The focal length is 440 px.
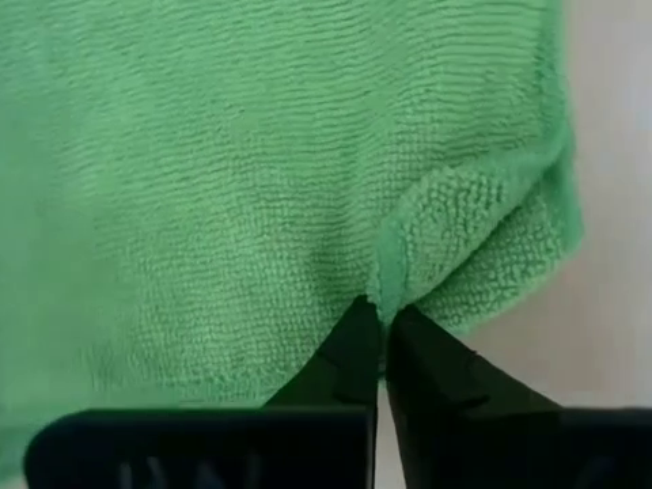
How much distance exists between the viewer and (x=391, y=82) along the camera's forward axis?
0.110 metres

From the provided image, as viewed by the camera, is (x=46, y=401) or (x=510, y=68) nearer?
(x=510, y=68)

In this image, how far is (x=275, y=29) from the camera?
11.2 centimetres

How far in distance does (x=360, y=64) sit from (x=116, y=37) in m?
0.065

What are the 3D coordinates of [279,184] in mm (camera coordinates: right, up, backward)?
(-12, 16, -118)

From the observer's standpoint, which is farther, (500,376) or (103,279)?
(103,279)

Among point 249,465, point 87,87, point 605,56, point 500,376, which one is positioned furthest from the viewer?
point 87,87

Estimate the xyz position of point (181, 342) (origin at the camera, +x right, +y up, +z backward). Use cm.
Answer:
(-4.1, -2.8, -12.4)

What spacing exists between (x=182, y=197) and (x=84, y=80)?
0.138ft

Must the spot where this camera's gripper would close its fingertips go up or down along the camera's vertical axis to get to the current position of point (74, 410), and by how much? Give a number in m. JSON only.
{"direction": "down", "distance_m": 0.028}

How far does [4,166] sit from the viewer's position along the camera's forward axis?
0.414 feet

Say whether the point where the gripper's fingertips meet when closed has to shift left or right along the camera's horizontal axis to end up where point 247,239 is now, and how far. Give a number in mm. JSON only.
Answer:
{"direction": "left", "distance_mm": 33}

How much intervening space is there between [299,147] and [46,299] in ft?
0.283

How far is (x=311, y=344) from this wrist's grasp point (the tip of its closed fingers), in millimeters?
19

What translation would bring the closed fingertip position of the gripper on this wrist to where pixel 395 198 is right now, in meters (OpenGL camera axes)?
(0.005, 0.032, 0.000)

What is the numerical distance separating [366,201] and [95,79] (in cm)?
8.1

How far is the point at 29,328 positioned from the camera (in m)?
0.130

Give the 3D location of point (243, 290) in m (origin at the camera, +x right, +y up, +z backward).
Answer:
(-0.022, -0.012, -0.120)

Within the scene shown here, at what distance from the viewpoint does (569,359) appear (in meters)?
0.106

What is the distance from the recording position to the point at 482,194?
0.102 metres

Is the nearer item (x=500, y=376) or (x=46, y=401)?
(x=500, y=376)

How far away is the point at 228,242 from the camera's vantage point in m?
0.120

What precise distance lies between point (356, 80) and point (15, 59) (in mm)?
94

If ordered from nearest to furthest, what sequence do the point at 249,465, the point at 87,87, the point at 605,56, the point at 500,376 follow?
the point at 249,465
the point at 500,376
the point at 605,56
the point at 87,87

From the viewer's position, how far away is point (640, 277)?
0.337 ft

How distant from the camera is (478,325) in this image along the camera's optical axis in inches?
4.26
